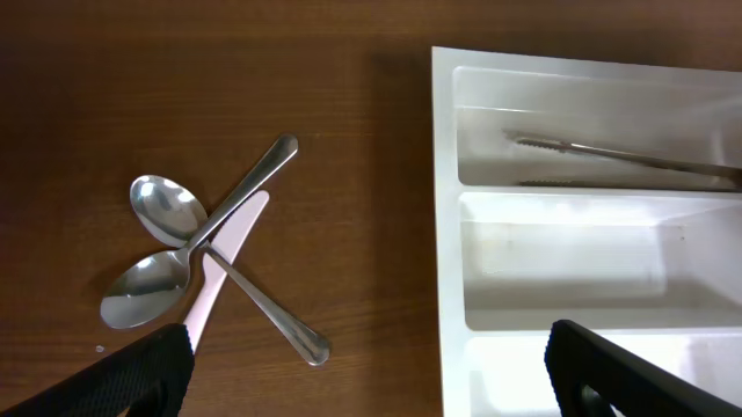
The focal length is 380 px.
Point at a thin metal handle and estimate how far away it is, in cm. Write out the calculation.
Pixel: (307, 342)
Endpoints: (213, 247), (326, 360)
Apparent size = √((326 − 213)² + (360 − 247)²) = 160 px
Physical size ≈ 12.2 cm
Distance from the camera = focal length × physical size ÷ apparent size = 380 × 12.2 ÷ 160 = 29.0 cm
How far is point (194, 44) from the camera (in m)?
0.329
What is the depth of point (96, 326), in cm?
27.0
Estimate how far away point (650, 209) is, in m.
0.310
